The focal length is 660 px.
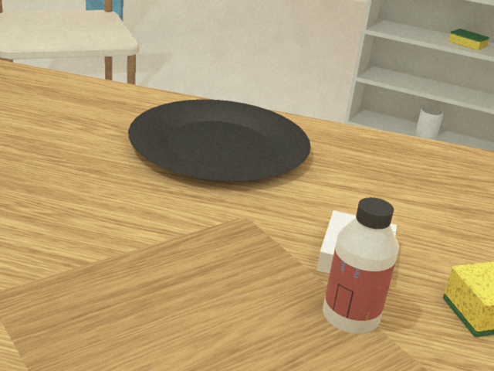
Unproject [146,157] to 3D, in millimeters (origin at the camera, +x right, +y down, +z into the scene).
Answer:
(-123, -34, 809)

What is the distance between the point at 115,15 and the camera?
94.45 inches

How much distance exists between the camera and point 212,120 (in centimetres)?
94.7

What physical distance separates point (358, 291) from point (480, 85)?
79.12 inches

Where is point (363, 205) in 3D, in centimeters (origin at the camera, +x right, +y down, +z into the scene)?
(9.8, 1.7, 55.8)

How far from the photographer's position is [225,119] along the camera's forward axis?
0.95 m

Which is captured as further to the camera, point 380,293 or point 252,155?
point 252,155

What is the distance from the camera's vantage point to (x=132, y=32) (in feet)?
12.18

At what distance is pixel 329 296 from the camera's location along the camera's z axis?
1.956 feet

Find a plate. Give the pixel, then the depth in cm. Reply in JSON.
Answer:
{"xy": [219, 140], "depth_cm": 89.5}

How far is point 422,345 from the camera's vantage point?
588 millimetres

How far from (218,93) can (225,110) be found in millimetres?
2125

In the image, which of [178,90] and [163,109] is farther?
[178,90]

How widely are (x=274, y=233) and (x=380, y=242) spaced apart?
0.19m

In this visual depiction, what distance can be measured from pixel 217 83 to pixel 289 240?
251.9 centimetres

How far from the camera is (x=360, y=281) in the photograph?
565 mm

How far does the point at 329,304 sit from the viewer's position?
0.60 m
